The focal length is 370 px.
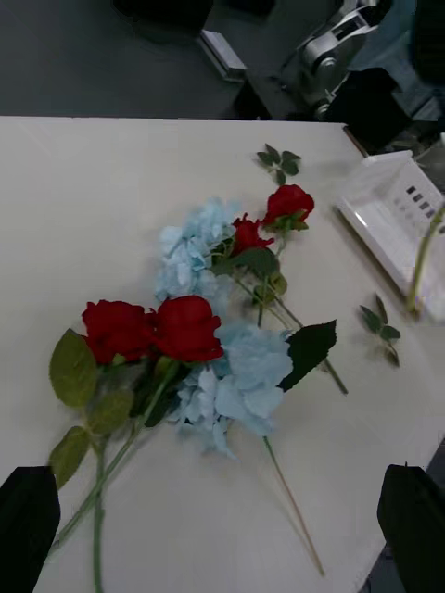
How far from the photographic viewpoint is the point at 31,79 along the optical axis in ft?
5.264

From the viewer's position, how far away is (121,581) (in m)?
0.308

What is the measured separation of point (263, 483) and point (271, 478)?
1.2 cm

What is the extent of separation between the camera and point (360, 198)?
87.2 centimetres

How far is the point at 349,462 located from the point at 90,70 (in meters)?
2.099

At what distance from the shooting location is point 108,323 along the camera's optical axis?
347 mm

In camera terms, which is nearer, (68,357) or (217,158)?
(68,357)

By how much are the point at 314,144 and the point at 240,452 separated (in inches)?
31.13

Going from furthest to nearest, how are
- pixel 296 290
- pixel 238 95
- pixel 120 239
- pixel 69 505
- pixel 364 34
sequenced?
pixel 238 95, pixel 364 34, pixel 296 290, pixel 120 239, pixel 69 505

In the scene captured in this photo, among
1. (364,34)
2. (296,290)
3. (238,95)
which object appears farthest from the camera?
(238,95)

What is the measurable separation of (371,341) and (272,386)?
1.216 feet

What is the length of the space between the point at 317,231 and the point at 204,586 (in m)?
0.600

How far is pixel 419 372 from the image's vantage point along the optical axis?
26.24 inches

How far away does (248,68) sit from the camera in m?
2.755

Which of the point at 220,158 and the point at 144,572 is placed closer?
the point at 144,572

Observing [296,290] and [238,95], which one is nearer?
[296,290]

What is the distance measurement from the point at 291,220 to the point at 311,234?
10.3 centimetres

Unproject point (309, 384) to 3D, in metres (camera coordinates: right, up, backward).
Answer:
(0.127, -0.125, -0.520)

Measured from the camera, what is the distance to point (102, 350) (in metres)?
0.343

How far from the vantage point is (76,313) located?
403mm

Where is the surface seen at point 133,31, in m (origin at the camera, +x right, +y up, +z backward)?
(-0.534, 1.622, -2.196)

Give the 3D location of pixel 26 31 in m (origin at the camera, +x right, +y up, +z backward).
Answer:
(-0.934, 1.278, -1.731)

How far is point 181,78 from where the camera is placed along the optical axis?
2.221 m
